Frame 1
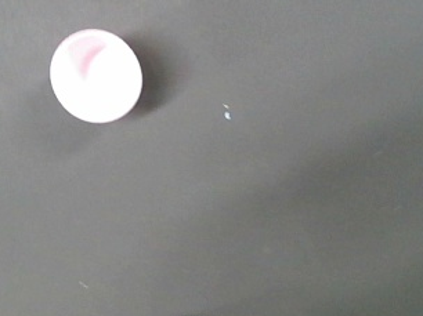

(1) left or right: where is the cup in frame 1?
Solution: Left.
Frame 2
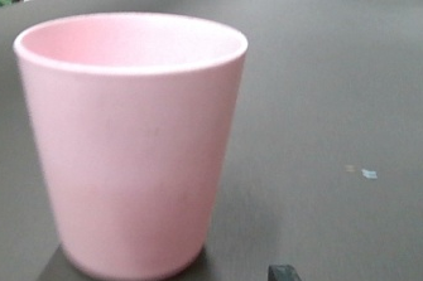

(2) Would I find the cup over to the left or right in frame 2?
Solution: Left.
